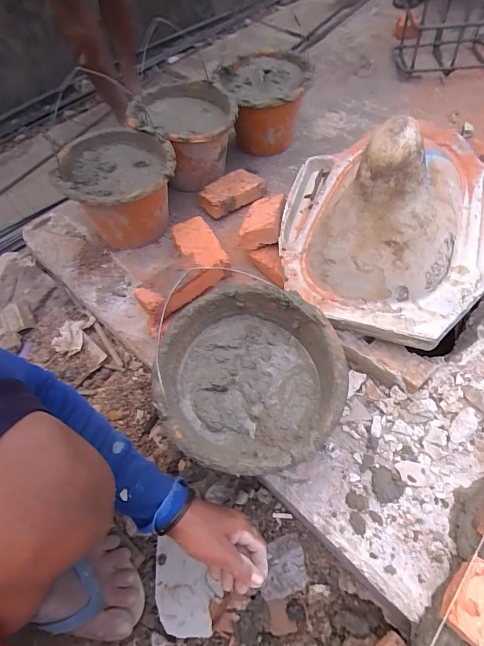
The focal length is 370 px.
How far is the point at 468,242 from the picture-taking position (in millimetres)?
629

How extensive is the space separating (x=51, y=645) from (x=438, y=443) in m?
0.621

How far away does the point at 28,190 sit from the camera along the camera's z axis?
124.4 centimetres

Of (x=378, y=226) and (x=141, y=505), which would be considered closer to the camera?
(x=141, y=505)

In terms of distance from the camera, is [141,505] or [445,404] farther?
[445,404]

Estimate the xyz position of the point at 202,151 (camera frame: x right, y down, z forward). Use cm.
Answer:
(-9.2, -39.4, 85.0)

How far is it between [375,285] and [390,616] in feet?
1.637

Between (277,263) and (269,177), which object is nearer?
(277,263)

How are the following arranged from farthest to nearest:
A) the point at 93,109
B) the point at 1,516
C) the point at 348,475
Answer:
the point at 93,109 > the point at 348,475 > the point at 1,516

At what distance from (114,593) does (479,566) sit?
0.471m

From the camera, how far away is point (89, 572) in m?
0.513

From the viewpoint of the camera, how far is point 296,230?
2.508 feet

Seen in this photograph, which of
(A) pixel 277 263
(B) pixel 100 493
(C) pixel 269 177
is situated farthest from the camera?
(C) pixel 269 177

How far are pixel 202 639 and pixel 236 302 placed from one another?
50.5 cm

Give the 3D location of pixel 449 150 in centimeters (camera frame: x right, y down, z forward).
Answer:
(41.2, -34.1, 73.2)

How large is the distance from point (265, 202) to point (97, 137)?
0.429 m

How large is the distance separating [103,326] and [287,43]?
2043mm

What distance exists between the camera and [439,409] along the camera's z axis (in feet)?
1.910

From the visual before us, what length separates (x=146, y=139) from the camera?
0.829 metres

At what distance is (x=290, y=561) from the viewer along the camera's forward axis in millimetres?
589

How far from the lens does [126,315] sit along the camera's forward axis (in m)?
0.771

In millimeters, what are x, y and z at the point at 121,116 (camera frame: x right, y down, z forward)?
(-431, -738, 1318)

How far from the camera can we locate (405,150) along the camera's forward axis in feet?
1.556
